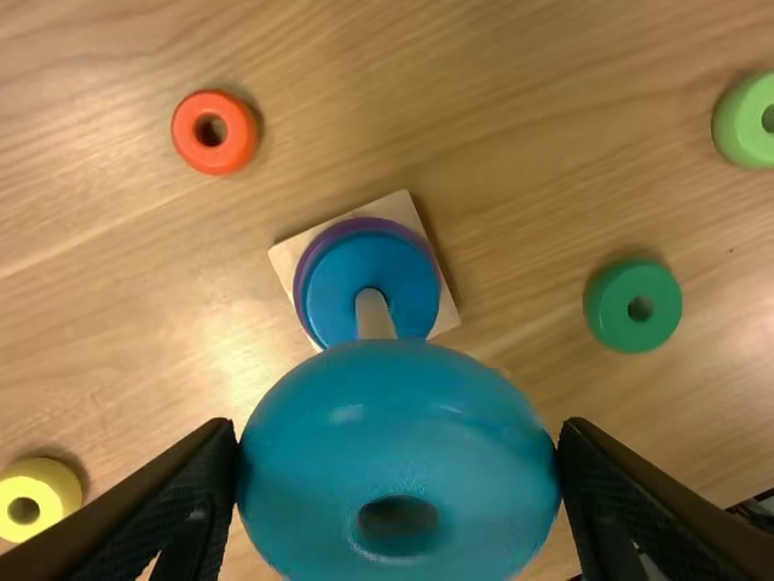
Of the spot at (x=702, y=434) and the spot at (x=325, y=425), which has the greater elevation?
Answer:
The spot at (x=325, y=425).
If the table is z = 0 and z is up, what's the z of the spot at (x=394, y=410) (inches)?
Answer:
8.1 inches.
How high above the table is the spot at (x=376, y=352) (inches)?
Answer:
7.7 inches.
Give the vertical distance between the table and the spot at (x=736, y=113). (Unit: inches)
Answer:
0.7 inches.
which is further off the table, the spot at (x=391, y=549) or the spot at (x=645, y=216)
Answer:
The spot at (x=391, y=549).
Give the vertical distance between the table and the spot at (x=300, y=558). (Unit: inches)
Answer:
8.0 inches.
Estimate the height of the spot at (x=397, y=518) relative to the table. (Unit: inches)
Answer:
7.9 inches.
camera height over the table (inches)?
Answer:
11.0 inches.
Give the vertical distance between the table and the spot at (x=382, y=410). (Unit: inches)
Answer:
8.1 inches.
